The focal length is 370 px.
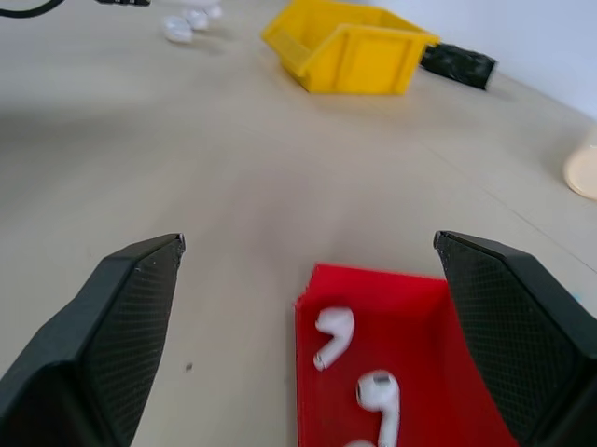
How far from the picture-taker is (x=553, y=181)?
38.8cm

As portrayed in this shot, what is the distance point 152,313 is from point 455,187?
32.0cm

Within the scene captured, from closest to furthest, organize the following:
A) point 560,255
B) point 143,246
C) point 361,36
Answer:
1. point 143,246
2. point 560,255
3. point 361,36

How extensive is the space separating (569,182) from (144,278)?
0.445 m

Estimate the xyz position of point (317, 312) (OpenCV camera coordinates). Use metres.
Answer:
(0.013, 0.048, 0.203)

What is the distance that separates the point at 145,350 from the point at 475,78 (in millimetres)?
651

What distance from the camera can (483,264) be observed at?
0.256 ft

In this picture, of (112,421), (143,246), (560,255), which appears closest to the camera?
(112,421)

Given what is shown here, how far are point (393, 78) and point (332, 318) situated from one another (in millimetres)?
360

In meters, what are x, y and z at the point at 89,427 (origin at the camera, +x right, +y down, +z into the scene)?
(-0.034, 0.033, 0.060)

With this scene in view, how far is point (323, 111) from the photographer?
0.398 meters

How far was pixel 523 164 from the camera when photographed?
1.334ft

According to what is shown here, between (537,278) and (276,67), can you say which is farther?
(276,67)

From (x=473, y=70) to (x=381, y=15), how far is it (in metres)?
0.183

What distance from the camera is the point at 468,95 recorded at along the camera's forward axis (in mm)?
563

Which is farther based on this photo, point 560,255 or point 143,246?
point 560,255

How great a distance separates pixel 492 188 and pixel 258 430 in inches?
12.21

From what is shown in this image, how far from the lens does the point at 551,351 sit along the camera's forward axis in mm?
61

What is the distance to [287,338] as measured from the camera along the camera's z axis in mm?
185

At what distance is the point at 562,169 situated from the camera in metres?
0.418

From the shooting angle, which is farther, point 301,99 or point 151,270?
point 301,99

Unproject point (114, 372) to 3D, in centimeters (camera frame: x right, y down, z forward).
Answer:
(-3.2, 2.6, 6.4)

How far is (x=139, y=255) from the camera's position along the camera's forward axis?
0.076 metres
